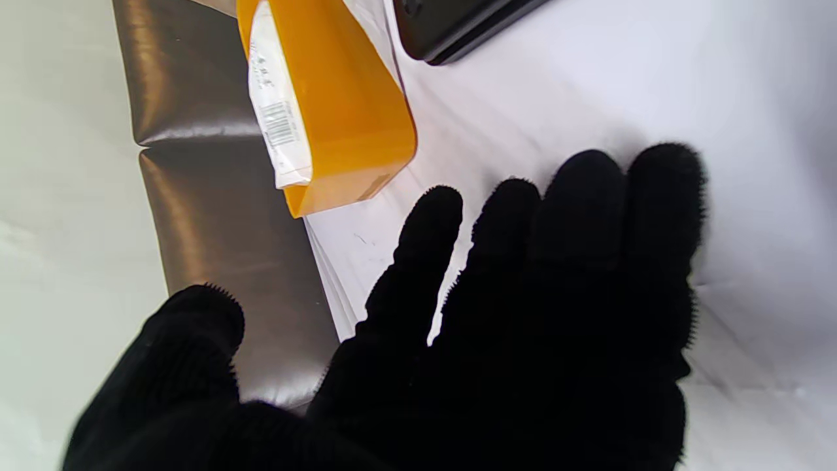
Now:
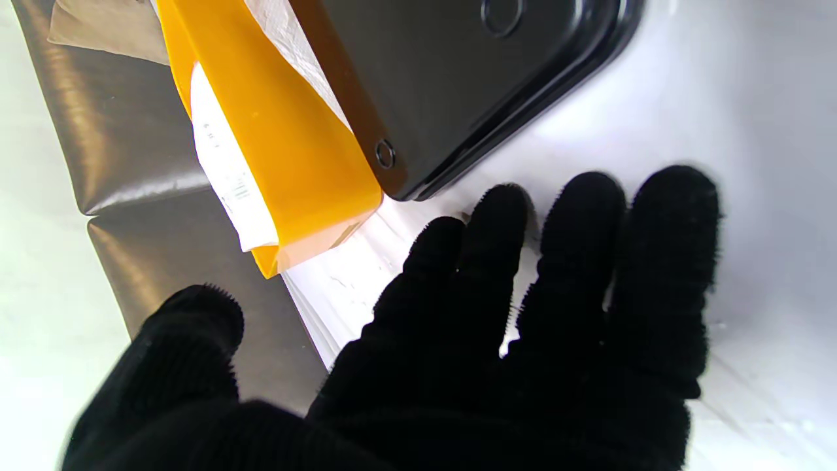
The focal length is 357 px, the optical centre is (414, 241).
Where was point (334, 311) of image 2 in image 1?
[351, 267]
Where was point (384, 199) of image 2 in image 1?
[417, 152]
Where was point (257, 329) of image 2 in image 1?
[278, 279]
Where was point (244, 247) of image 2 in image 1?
[278, 184]
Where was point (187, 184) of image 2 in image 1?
[233, 132]
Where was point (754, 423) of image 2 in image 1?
[745, 390]
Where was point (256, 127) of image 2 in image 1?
[308, 61]
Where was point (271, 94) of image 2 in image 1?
[326, 33]
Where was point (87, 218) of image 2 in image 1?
[140, 149]
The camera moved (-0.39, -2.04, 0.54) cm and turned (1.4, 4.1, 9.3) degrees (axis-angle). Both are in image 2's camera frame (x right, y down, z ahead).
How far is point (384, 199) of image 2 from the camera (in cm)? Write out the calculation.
Match in image 1: (417, 152)
Lens distortion: small
Without the rotation = (417, 152) rotated by (-1.4, -4.1, -9.3) degrees = (378, 164)
Shift in y = 164 - 199 = -35 px
Pixels from centre = 164 - 241 = -77 px
Depth = (focal length * move down - pixels from centre * move ahead) / shift = (357 * (-2.04) - (-77) * 0.54) / (-35) = (-728.28 - (-41.58)) / (-35) = -686.7 / (-35) = 19.6 cm
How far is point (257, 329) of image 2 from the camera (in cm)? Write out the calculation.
Match in image 1: (278, 279)
Lens distortion: small
Without the rotation = (278, 279) rotated by (-1.4, -4.1, -9.3) degrees = (256, 313)
Shift in y = 313 - 329 = -16 px
Pixels from centre = 313 - 241 = 72 px
Depth = (focal length * move down - pixels from centre * move ahead) / shift = (357 * (-2.04) - 72 * 0.54) / (-16) = (-728.28 - 38.88) / (-16) = -767.16 / (-16) = 47.9 cm
